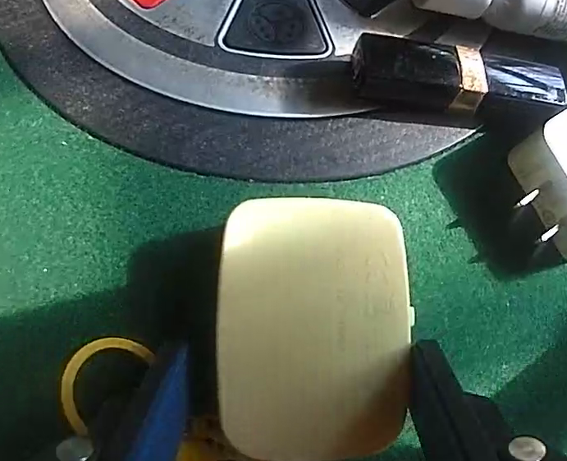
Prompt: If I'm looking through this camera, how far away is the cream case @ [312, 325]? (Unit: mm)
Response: Close to 111 millimeters.

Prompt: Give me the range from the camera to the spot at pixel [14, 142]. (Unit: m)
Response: The camera is 0.135 meters from the spot at pixel [14, 142].

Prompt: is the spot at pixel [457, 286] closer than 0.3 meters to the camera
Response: yes

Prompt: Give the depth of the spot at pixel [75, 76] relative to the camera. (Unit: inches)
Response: The depth is 5.6 inches.

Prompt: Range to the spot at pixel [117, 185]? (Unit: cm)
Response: 13.7 centimeters or so.

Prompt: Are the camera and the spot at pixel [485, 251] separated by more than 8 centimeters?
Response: yes

